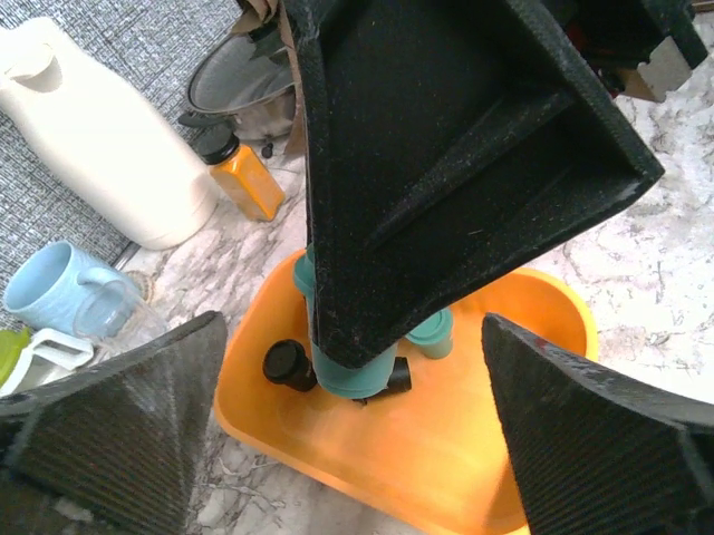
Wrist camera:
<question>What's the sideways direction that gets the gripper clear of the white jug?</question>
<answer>right</answer>
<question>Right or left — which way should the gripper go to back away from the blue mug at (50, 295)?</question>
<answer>right</answer>
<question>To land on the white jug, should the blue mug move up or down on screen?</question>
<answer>up</answer>
